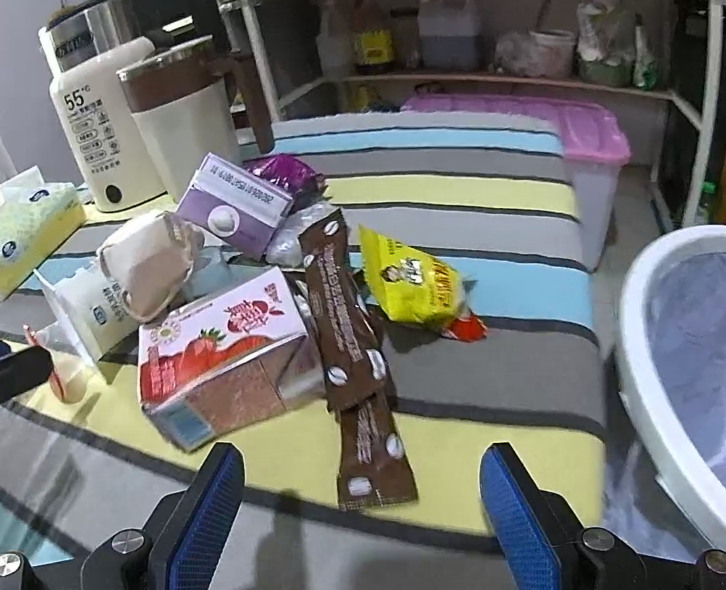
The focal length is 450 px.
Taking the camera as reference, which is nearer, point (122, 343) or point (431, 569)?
point (431, 569)

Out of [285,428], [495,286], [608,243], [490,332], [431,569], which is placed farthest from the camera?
[608,243]

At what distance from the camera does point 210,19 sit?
33.4cm

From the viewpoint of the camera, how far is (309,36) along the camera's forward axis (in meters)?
1.142

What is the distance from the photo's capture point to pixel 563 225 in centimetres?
25.3

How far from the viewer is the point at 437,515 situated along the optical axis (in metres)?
0.134

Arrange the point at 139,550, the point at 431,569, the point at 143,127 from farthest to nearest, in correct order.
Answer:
the point at 143,127 → the point at 431,569 → the point at 139,550

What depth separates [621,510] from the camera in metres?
0.158

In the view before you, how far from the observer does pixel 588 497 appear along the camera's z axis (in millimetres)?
128

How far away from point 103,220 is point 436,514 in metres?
0.417

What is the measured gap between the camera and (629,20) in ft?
2.646

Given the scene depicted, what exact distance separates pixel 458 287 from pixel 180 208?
5.52 inches

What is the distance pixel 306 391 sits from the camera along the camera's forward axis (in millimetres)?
174

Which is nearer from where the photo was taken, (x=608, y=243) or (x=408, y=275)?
(x=408, y=275)

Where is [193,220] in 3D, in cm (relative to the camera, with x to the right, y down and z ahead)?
(-8.5, -3.9, 21.2)

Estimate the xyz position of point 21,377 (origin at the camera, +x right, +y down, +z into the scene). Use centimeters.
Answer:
(-15.3, 3.3, 15.3)

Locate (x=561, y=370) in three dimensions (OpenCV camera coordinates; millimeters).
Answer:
(83, 30, 172)

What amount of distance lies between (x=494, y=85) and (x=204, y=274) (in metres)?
1.130

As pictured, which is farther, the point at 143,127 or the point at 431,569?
the point at 143,127

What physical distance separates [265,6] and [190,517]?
1163mm

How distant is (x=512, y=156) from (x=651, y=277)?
0.571 ft

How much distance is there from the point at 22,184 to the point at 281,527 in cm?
45.1

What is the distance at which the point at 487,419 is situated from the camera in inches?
6.32
